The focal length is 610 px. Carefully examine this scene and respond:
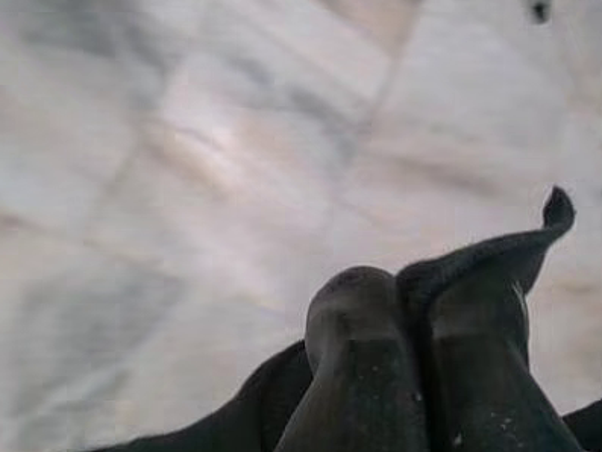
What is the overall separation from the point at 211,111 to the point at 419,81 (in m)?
0.35

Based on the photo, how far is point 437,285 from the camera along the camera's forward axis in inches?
3.30

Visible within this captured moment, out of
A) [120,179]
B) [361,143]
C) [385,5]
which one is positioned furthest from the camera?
[385,5]

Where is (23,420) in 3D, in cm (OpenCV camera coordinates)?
(-29.3, 20.7, 65.0)

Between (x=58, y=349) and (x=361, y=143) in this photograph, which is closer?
(x=58, y=349)

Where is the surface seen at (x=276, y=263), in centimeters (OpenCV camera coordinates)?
(-3.1, 5.1, 81.3)

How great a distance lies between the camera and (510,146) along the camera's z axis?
100.2 cm

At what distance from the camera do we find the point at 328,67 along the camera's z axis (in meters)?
0.97

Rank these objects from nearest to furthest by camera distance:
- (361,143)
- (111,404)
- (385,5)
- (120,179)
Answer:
1. (111,404)
2. (120,179)
3. (361,143)
4. (385,5)

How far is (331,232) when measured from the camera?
854 mm

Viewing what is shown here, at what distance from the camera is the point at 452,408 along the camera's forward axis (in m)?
0.06

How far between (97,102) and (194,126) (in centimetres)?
12.9

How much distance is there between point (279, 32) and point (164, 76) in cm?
19.8

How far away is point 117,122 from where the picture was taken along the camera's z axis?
0.85 m

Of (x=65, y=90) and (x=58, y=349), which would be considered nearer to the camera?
(x=58, y=349)

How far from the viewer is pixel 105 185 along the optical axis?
0.80 m

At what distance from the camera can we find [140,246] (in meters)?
0.78

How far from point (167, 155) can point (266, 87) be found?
185 mm

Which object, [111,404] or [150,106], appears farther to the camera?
[150,106]

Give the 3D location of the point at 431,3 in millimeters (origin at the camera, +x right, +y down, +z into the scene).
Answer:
(231, -391, 1086)

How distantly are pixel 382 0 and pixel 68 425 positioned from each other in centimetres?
81.7

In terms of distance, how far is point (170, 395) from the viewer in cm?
70.0

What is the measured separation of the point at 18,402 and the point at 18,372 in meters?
0.03
